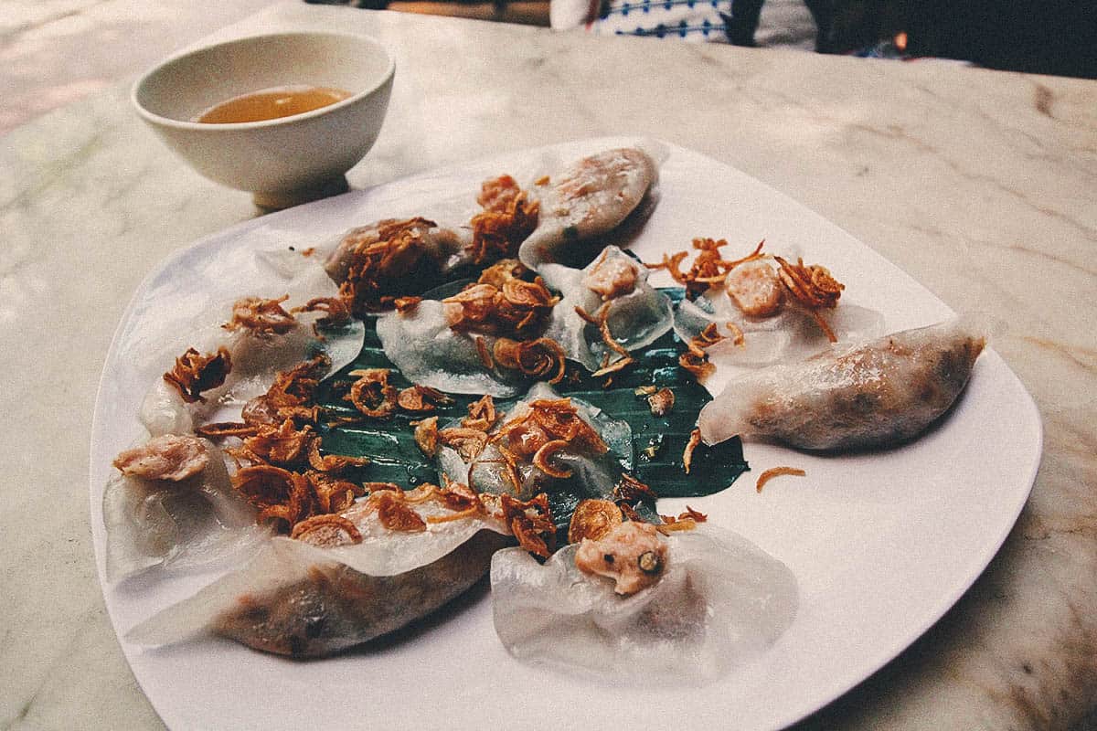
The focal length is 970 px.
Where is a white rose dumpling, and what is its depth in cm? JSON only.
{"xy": [649, 619], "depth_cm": 21.1}
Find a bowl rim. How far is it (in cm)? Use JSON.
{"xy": [259, 122], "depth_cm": 30.8}
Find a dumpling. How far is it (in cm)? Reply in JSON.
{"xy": [345, 575], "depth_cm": 21.4}
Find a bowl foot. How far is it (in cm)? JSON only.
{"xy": [300, 194], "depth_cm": 33.7}
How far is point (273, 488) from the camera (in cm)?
24.1
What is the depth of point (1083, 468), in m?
0.245
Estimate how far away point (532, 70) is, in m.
0.454
